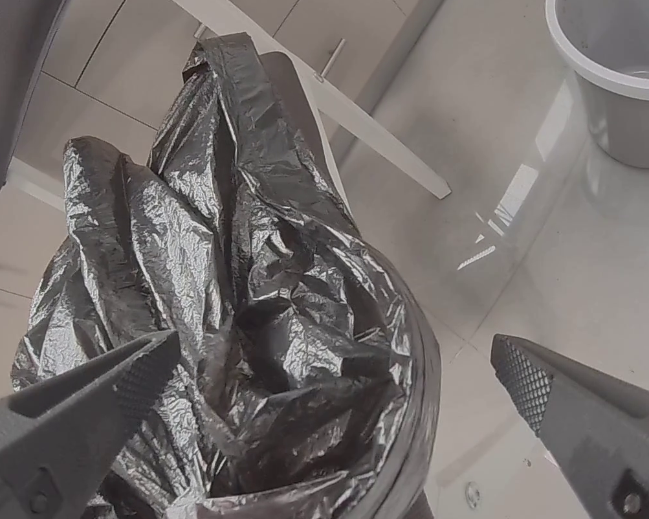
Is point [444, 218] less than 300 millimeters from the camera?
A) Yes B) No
B) No
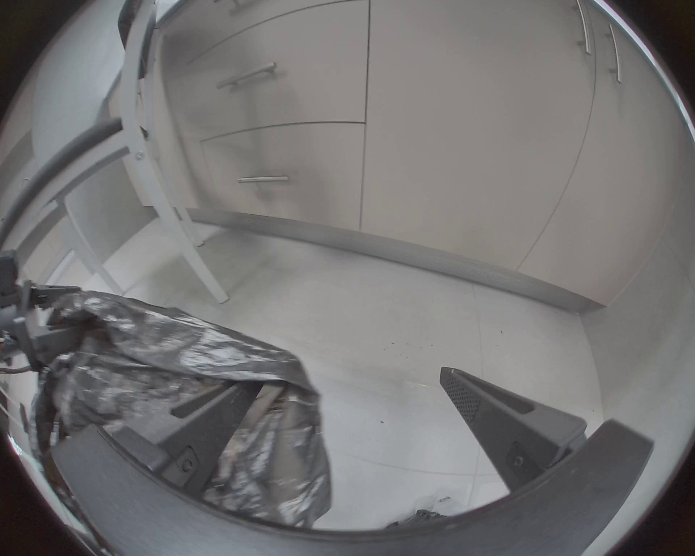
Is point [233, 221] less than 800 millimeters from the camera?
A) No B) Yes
B) Yes
